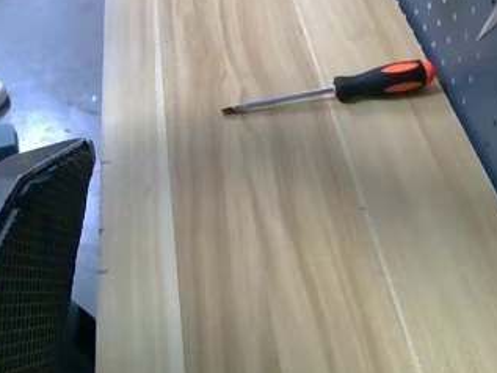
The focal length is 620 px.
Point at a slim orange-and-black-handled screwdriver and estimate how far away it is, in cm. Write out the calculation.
Position in the image: (392, 80)
Edges: (225, 114), (434, 72)
Size in pixels = sqrt((434 - 225)^2 + (114 - 72)^2) = 213 px
Physical size ≈ 17.7 cm
Distance from the camera = focal length * physical size / size in pixels = 620 * 17.7 / 213 = 51.5 cm
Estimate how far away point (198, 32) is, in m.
0.58
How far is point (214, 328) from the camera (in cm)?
38.1
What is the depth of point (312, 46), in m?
0.56
